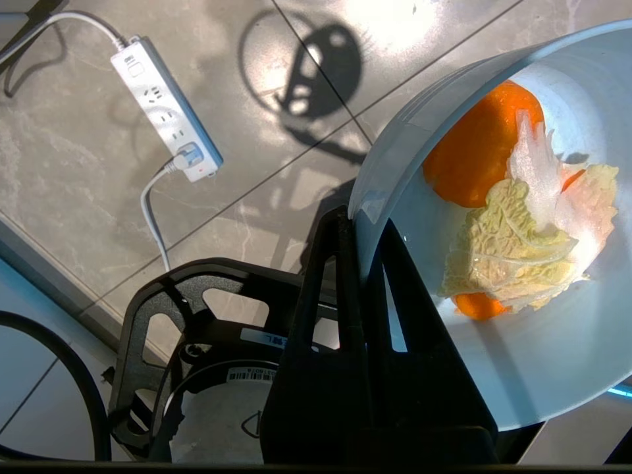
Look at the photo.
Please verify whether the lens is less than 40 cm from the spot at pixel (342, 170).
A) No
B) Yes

A)

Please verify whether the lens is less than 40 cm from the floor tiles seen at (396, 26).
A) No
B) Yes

A)

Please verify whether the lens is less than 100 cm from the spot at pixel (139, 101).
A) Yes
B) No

A)

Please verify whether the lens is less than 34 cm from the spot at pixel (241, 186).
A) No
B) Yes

A)

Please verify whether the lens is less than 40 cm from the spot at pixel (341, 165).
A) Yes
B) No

B)

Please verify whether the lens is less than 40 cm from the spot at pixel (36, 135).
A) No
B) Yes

A)

